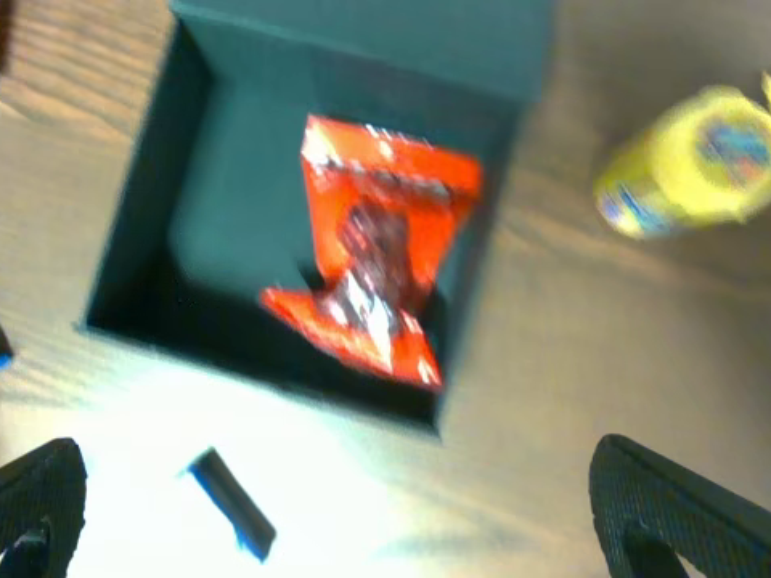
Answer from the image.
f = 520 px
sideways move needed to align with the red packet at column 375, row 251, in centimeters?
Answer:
right by 2.3 centimeters
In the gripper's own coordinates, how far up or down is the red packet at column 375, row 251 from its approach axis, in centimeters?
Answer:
down by 3.2 centimeters
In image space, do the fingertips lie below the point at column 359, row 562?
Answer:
no
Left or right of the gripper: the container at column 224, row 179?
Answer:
left
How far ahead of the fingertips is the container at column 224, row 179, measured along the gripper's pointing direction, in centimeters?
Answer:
about 27.7 centimeters
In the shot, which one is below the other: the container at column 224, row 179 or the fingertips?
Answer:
the fingertips
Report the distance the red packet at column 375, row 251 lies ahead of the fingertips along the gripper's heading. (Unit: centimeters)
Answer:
about 20.2 centimeters
